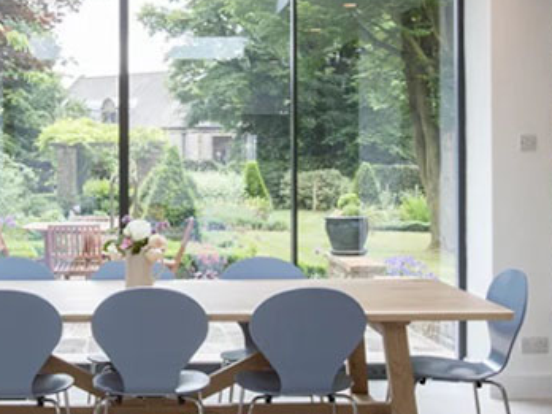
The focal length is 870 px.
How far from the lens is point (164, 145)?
18.3 feet

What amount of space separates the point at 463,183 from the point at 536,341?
1059mm

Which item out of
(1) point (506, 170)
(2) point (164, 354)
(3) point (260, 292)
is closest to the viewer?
(2) point (164, 354)

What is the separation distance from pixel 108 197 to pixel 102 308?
93.8 inches

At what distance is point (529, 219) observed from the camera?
5.44 meters

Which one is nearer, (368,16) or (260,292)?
(260,292)

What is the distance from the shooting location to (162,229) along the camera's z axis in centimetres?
562

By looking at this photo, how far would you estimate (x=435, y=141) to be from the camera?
5.84m

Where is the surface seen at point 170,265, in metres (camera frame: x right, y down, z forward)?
(-0.68, 0.38, 5.63)

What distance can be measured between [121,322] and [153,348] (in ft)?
0.53

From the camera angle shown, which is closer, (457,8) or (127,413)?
(127,413)

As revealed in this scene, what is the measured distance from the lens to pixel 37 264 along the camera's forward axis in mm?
4423

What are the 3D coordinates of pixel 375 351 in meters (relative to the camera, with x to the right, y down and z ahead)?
(0.63, 0.94, 5.89)

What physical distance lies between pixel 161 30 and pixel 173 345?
280 centimetres

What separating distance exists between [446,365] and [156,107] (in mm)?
2543

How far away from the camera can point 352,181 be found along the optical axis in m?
5.75

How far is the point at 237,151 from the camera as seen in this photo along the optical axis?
18.6 feet

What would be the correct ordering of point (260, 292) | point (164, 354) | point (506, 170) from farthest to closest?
point (506, 170) → point (260, 292) → point (164, 354)

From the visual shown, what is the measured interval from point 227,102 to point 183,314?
8.48 ft

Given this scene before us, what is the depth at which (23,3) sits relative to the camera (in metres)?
5.40

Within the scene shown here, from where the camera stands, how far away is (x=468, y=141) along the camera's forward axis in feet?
18.8

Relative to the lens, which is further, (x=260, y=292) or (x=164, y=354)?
(x=260, y=292)

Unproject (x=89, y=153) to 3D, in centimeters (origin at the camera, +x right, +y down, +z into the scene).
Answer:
(-120, -35, 552)
